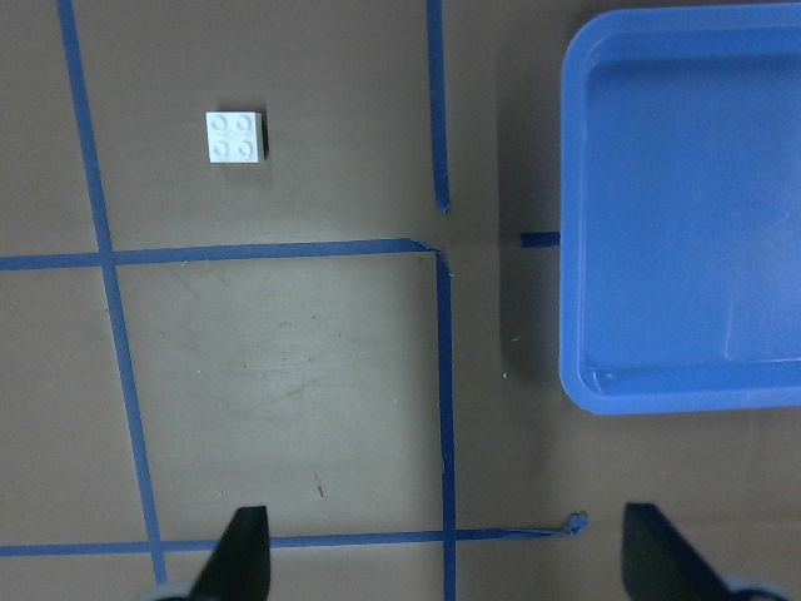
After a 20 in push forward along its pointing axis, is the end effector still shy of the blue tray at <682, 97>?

No.

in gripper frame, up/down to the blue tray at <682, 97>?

6.7 in up.

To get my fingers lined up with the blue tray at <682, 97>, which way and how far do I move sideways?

6.9 in right.

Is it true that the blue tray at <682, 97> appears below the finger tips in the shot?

No.

